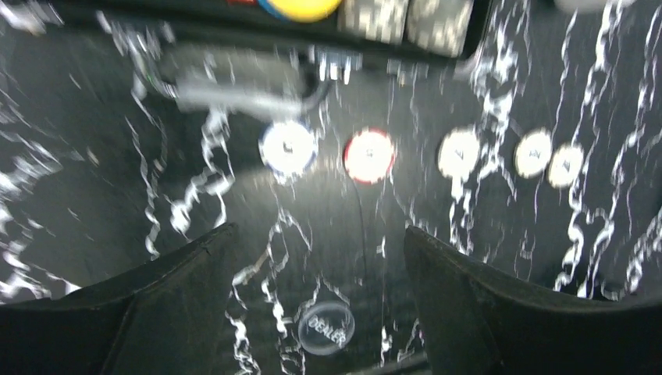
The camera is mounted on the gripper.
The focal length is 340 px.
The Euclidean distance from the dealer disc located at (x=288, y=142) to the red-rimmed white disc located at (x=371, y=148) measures 6 cm.
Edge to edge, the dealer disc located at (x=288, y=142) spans 4 cm.
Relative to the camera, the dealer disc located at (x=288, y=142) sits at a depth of 23 cm.
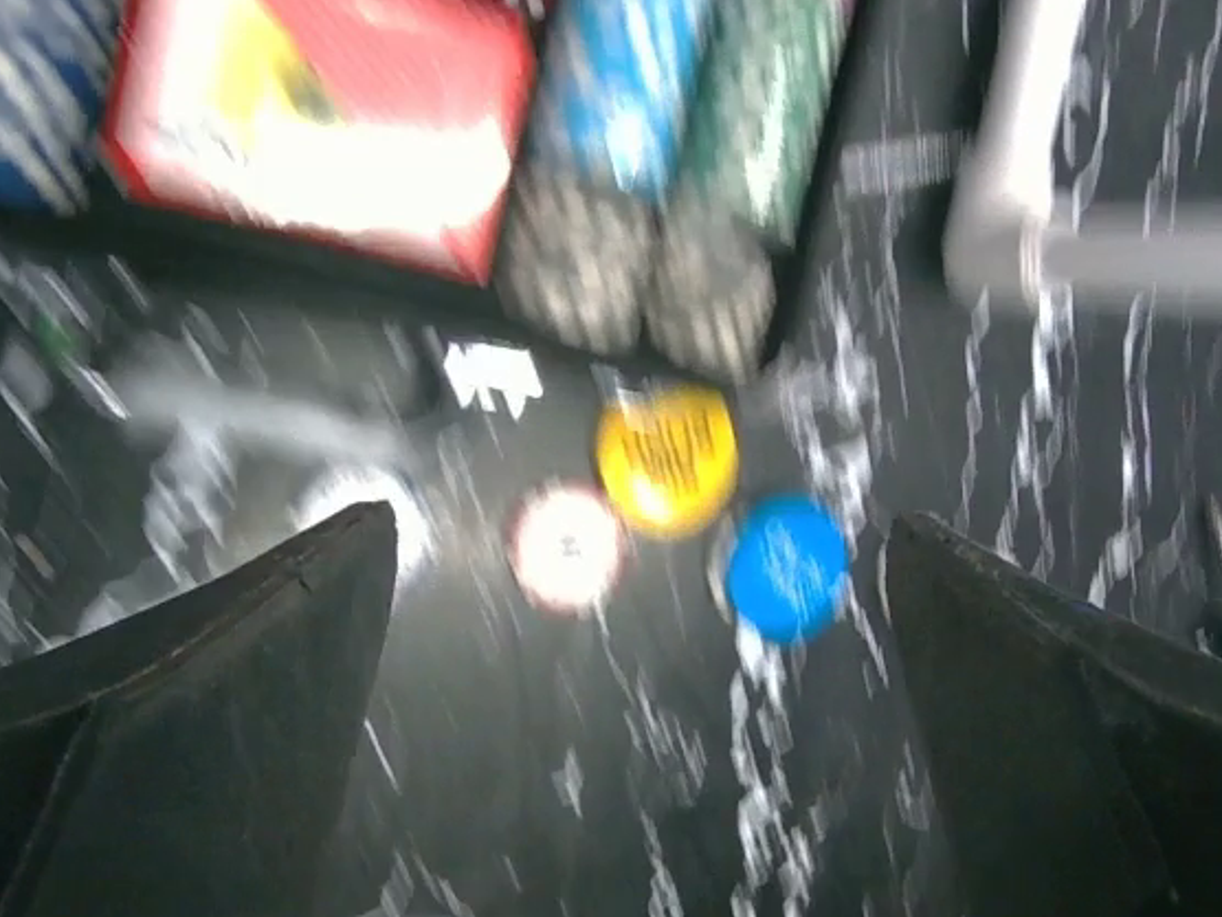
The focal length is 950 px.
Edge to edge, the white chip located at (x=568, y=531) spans 4 cm.
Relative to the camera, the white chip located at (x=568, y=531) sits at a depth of 31 cm.
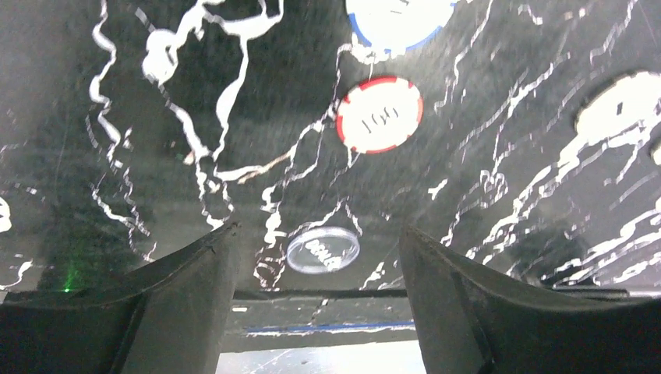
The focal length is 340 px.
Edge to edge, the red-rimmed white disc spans 4 cm.
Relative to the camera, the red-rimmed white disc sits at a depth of 15 cm.
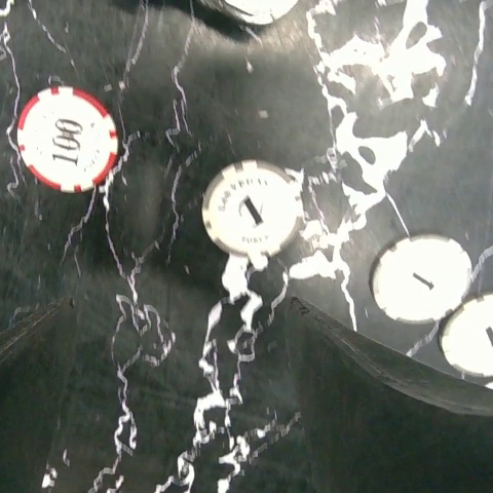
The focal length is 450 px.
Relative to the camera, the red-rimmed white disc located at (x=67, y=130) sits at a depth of 17 cm.
